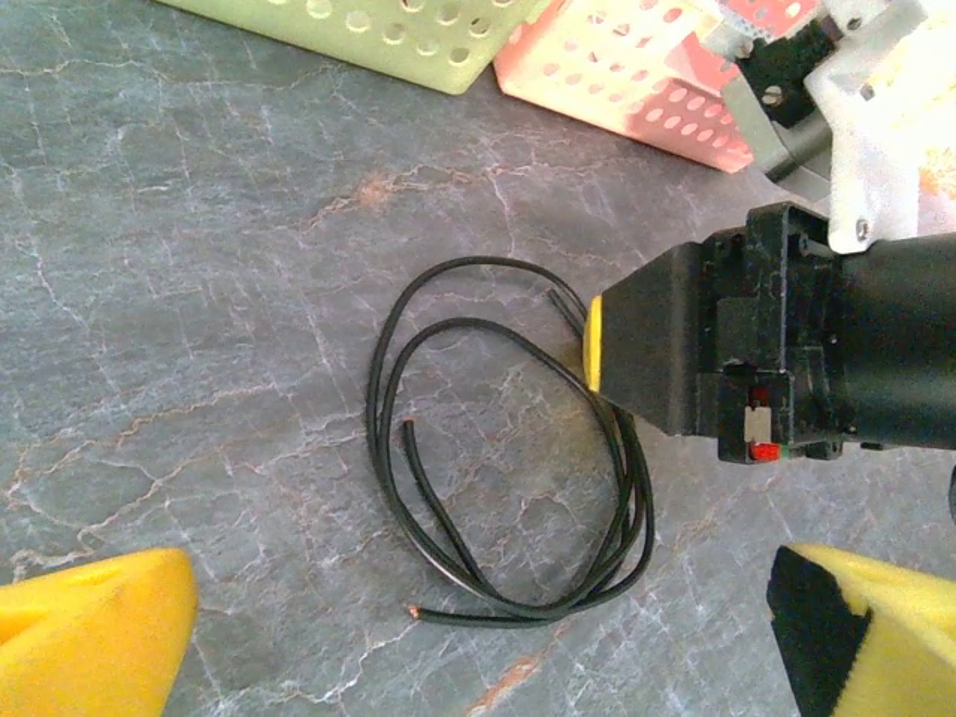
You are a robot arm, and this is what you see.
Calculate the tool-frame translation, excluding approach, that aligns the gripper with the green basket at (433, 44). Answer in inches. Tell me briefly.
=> Move the gripper 0.7 inches left and 3.3 inches up.
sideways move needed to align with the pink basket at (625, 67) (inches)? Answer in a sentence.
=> The side offset from the fingertips to the pink basket at (625, 67) works out to 2.6 inches right.
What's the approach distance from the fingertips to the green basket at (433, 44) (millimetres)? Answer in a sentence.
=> For the fingertips to be even with the green basket at (433, 44), the arm must advance 191 millimetres.
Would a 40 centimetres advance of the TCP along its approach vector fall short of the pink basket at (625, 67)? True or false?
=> false
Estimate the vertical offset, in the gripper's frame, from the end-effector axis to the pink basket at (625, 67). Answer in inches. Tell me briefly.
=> It's 3.0 inches up in the gripper's frame.
